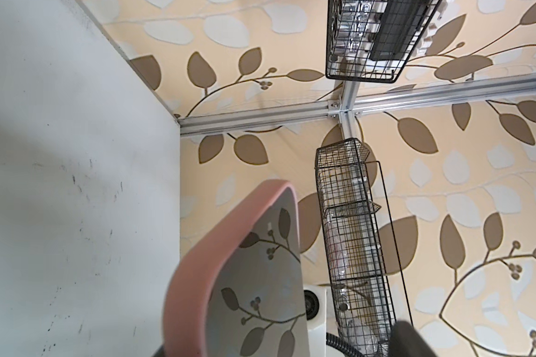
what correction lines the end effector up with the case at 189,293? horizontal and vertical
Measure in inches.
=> left 1.0 inches; up 1.1 inches
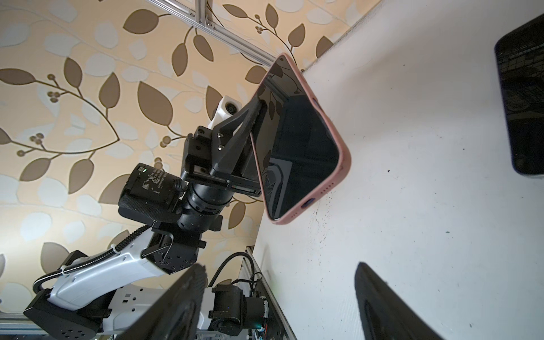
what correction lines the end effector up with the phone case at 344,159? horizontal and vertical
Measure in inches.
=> right 1.5 inches; up 1.7 inches
